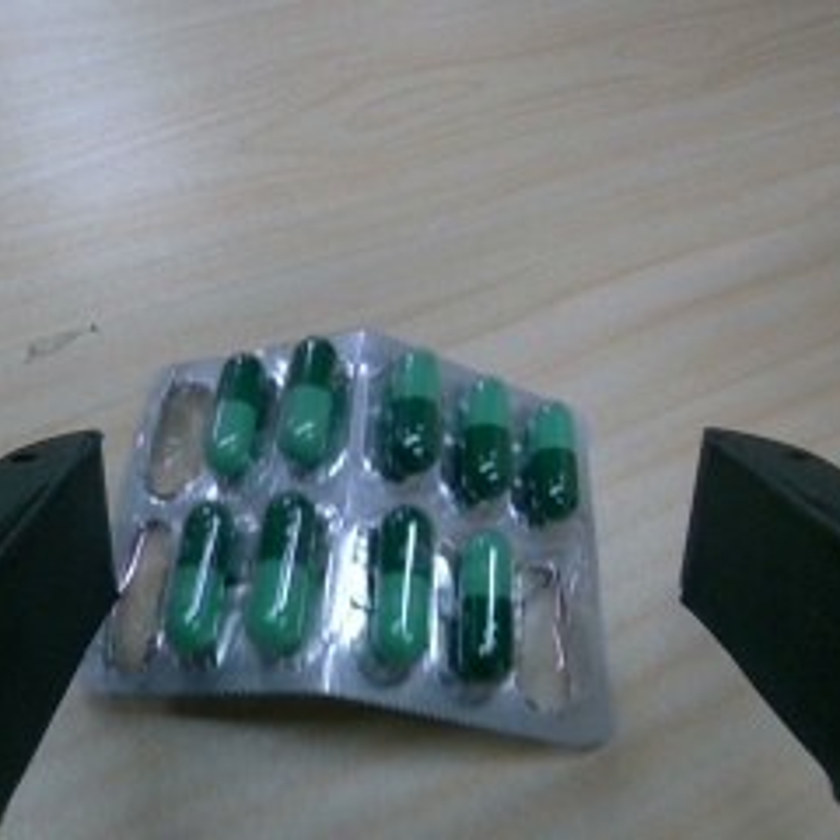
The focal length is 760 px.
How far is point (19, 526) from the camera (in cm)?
7.2
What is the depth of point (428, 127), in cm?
17.4
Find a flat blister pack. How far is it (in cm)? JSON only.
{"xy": [362, 526], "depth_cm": 10.4}
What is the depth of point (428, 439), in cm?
10.9
